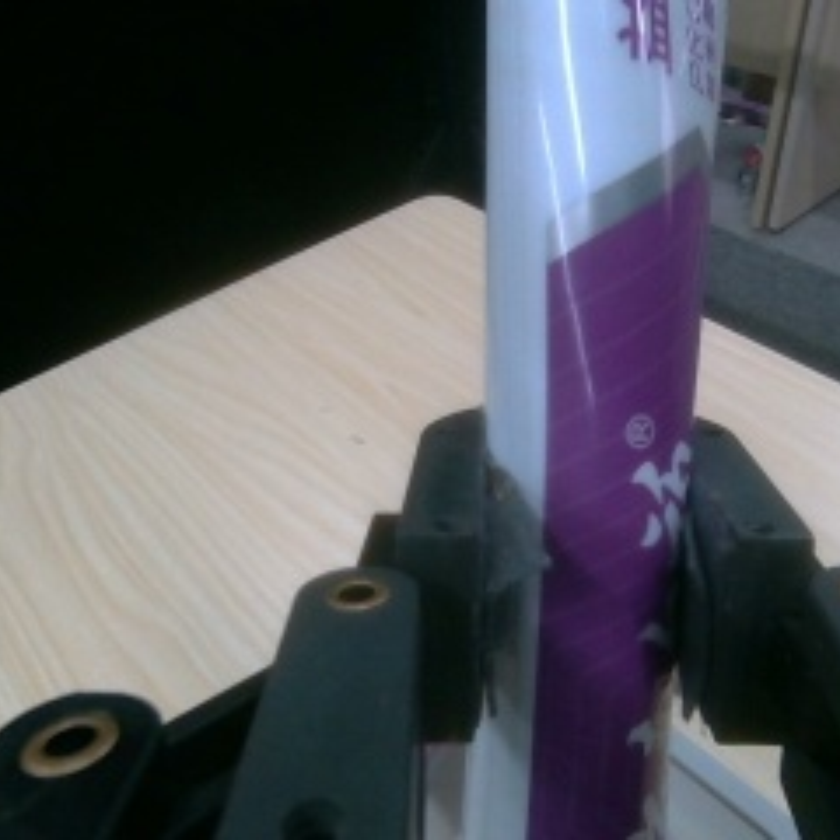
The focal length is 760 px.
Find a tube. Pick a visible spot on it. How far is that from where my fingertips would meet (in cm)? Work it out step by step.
Where the fingertips would meet: at (559, 463), depth ~ 11.2 cm
Tube: at (607, 64), depth ~ 7.2 cm
Ahead = object depth - fingertip depth = 7.2 - 11.2 = -4.0 cm
Right of the fingertips ~ 0.1 cm
Down from the fingertips ~ -4.0 cm
Straight-line distance = sqrt(ahead**2 + right**2 + down**2) = sqrt((-4.0)**2 + 0.1**2 + (-4.0)**2) = 5.7 cm
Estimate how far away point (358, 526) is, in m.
0.35
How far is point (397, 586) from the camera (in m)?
0.07
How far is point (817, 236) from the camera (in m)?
1.67
